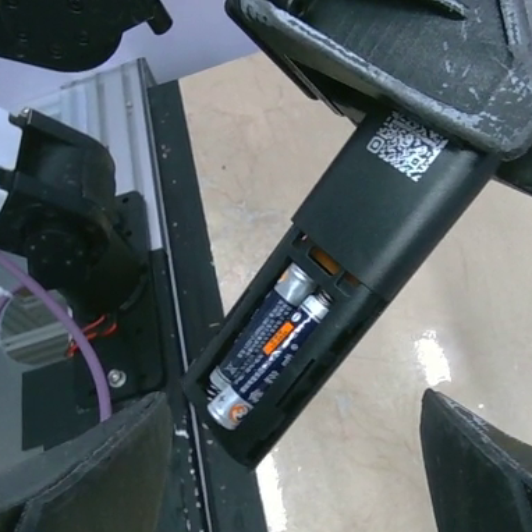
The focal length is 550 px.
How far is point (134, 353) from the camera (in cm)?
41.4
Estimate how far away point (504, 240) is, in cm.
40.9
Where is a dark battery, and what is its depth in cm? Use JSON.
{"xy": [240, 397], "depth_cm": 14.9}
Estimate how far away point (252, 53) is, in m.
0.568
